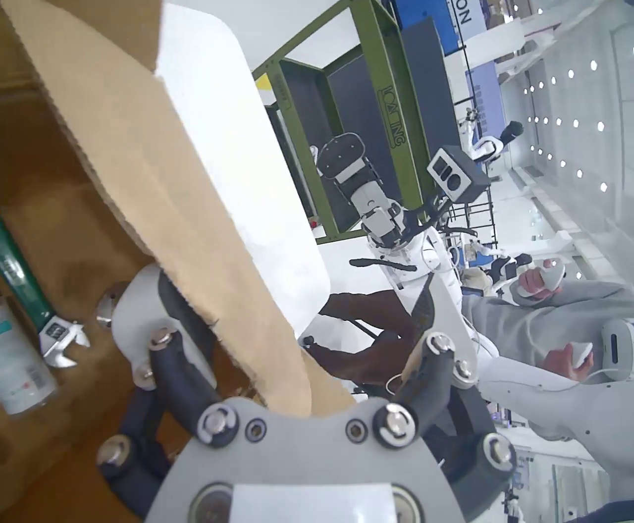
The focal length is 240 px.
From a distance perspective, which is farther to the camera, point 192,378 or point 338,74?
point 338,74

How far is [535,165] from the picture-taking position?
15.568 ft

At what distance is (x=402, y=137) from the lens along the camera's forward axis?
668mm

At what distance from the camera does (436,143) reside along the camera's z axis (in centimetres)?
96.4

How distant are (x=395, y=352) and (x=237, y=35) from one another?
1.78 metres

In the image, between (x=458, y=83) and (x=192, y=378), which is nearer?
(x=192, y=378)

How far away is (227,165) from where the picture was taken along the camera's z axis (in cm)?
39.2

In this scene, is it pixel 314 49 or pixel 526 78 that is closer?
pixel 314 49

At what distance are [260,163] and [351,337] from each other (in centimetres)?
155.3

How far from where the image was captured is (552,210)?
13.359 feet

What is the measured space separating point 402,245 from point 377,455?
1.074 ft

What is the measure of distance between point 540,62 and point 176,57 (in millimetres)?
6191

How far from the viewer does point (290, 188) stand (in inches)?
19.91

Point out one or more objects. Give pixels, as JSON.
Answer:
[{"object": "green-handled wrench", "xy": [37, 309]}, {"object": "white bottle", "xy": [17, 367]}]

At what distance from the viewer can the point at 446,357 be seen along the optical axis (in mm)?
78

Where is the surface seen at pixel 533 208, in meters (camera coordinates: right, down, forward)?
(4.282, -1.059, 4.276)

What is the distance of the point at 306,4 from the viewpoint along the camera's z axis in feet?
6.10

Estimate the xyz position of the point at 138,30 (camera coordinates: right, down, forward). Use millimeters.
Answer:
(-97, -132, 120)
